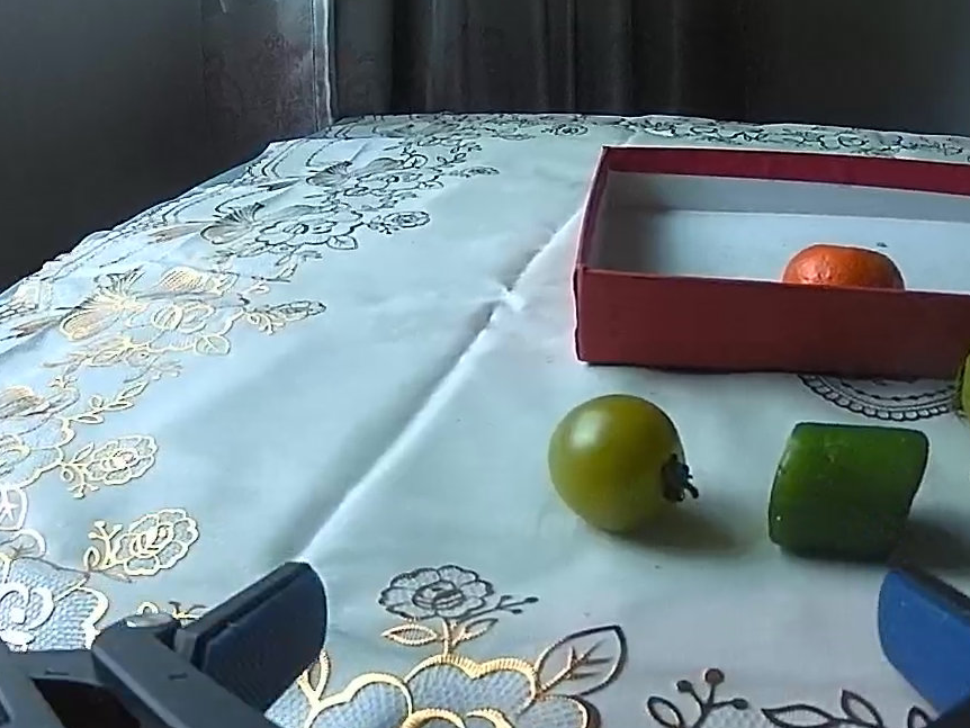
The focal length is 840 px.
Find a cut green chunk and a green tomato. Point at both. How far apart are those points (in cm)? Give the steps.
Cut green chunk: pixel (844, 488), depth ~ 18.9 cm
Green tomato: pixel (617, 463), depth ~ 19.6 cm
Offset in the image plane ~ 5.3 cm
Depth offset = 19.6 - 18.9 = 0.7 cm
Total distance = sqrt(offset in the image plane**2 + depth offset**2) = sqrt(5.3**2 + 0.7**2) = 5.3 cm
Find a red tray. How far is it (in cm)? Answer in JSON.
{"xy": [853, 336], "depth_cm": 27.3}
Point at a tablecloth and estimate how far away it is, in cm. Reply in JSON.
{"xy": [200, 376], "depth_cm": 27.9}
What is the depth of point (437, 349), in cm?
30.0
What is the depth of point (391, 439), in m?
0.25
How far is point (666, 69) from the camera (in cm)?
125.1
